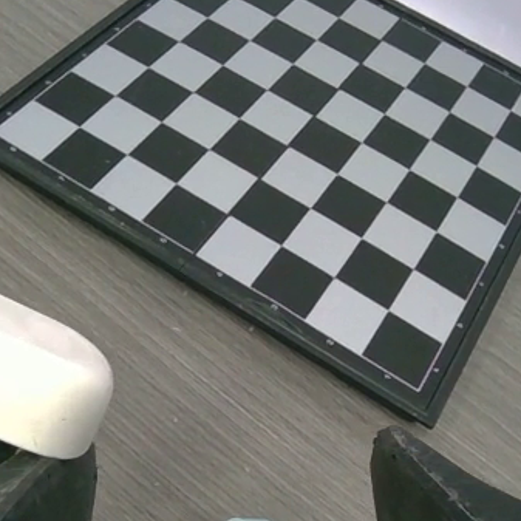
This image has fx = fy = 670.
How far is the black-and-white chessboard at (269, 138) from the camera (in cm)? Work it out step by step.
Real span ≈ 31.0 cm
Edge pixels: (83, 39), (509, 267)
Span in pixels = √((509 - 83)² + (267 - 39)²) = 483 px
Distance = focal length × real span / span in pixels = 670 × 31.0 / 483 = 43.0 cm
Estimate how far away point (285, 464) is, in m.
0.341
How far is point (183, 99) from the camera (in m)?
0.424
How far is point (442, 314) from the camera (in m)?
0.378
